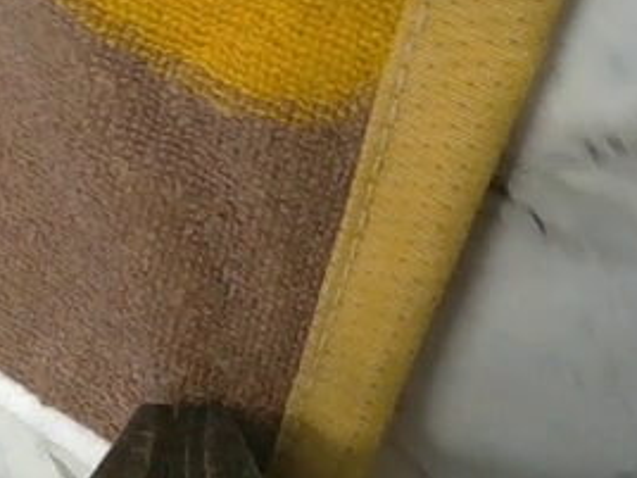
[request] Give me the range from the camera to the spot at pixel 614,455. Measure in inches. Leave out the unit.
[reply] 4.9
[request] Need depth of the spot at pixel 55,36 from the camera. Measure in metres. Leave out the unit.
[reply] 0.144
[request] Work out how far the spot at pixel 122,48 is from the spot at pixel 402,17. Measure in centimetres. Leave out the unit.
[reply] 4.1
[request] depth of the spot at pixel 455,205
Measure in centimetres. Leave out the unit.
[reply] 12.2
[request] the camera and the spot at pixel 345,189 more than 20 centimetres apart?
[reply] no
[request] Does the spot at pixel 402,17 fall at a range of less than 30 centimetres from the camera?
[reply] yes
